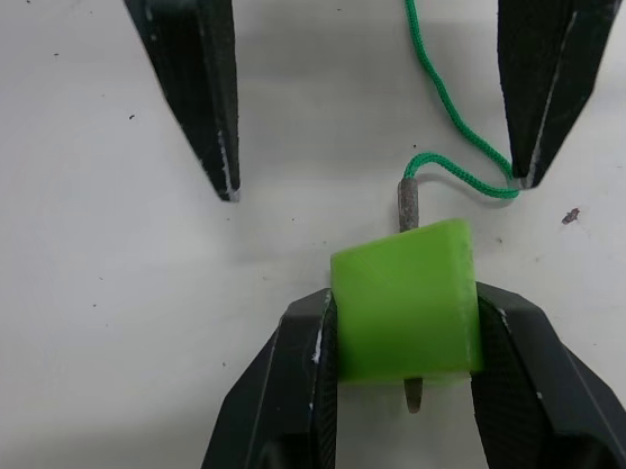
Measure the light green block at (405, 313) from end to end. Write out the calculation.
Physical size ≈ 2.7 cm
Opposite edges: (399, 234), (411, 376)
Apparent size = √((411 − 399)² + (376 − 234)²) = 143 px
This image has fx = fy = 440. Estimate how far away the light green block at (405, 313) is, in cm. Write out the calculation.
Distance = focal length × physical size ÷ apparent size = 440 × 2.7 ÷ 143 = 8.3 cm
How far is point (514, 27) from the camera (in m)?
0.088
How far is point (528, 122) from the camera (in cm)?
8.5
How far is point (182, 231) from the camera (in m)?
0.106
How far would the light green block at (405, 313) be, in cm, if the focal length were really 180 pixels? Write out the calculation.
Distance = focal length × physical size ÷ apparent size = 180 × 2.7 ÷ 143 = 3.4 cm
